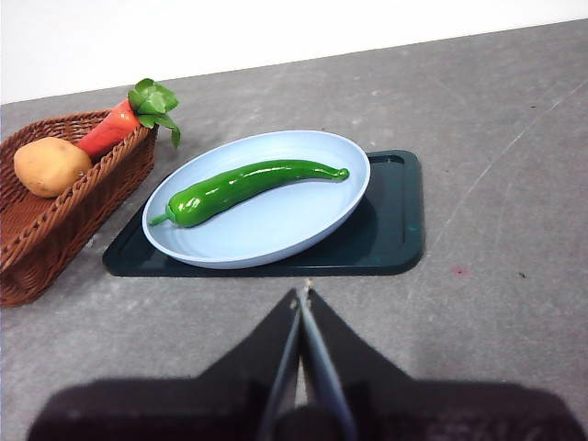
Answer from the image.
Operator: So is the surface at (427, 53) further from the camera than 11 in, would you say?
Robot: yes
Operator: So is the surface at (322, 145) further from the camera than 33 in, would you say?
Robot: no
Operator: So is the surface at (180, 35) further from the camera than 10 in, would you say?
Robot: yes
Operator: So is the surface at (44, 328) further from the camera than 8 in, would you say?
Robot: yes
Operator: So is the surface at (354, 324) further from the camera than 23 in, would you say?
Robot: no
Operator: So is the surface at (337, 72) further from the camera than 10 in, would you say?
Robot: yes
